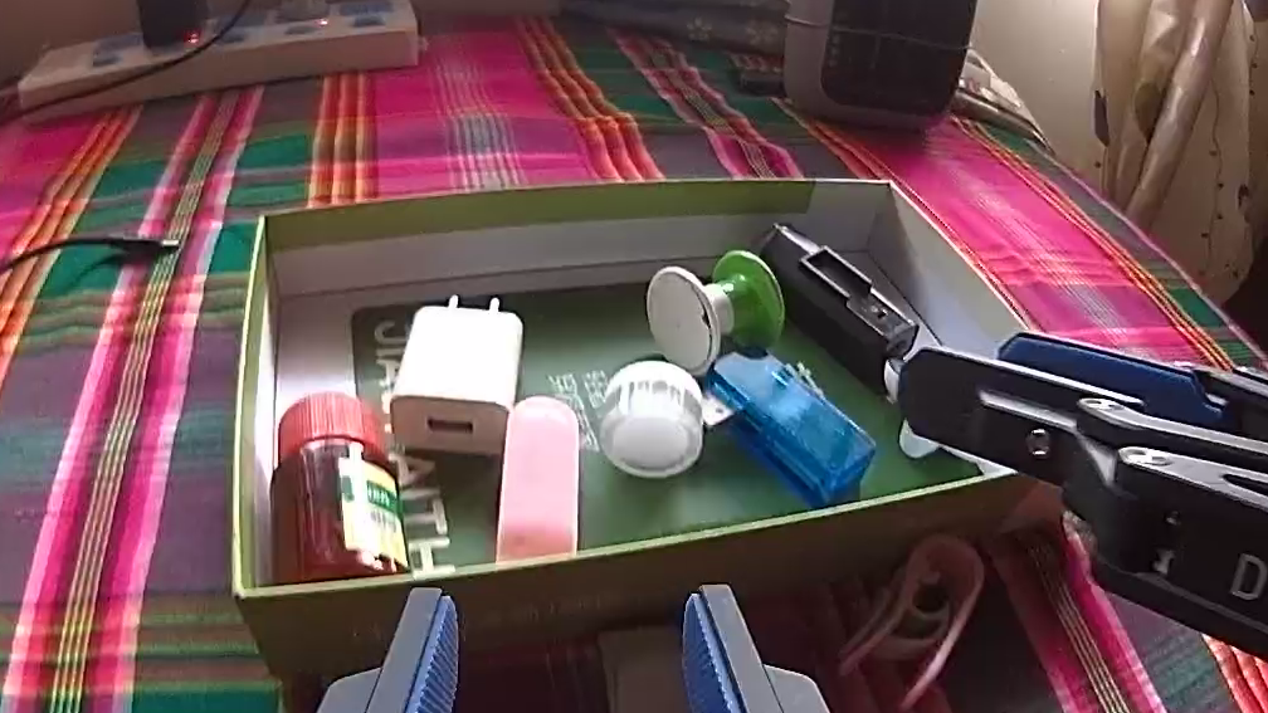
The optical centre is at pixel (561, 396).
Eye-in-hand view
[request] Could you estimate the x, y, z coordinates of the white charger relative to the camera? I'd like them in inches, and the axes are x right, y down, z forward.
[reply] (-1.1, -0.4, 8.2)
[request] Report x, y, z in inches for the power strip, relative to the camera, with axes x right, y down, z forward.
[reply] (-4.4, -8.6, 16.0)
